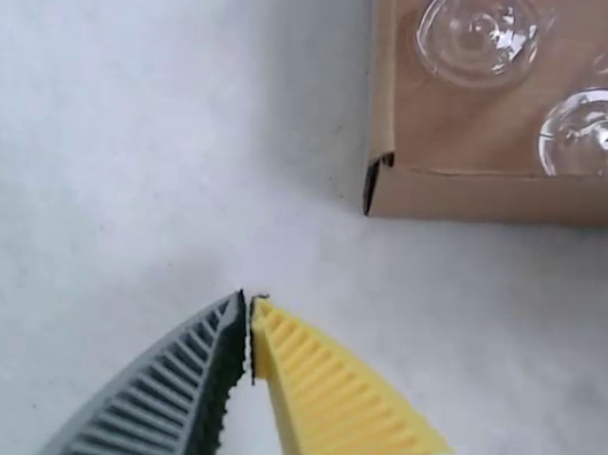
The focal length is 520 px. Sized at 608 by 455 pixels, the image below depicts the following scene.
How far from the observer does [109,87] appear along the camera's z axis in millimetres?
192

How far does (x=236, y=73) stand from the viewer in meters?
0.187

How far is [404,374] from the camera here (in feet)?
0.517

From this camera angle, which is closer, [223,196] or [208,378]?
[208,378]

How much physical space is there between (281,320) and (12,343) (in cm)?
10.6

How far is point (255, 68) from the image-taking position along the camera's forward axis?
187mm

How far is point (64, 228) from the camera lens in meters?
0.180

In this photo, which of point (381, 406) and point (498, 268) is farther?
point (498, 268)

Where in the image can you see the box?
(490, 194)

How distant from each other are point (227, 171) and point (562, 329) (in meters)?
0.117

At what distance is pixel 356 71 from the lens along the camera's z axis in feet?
0.589

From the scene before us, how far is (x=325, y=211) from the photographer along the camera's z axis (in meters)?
0.172

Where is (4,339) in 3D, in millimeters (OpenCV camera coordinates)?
(-102, 38, 173)

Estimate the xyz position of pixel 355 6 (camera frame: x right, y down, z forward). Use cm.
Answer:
(1.8, -7.8, 18.4)

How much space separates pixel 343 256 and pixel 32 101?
0.431ft

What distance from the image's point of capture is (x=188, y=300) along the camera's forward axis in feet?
0.556

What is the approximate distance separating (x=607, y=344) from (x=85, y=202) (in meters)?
0.174
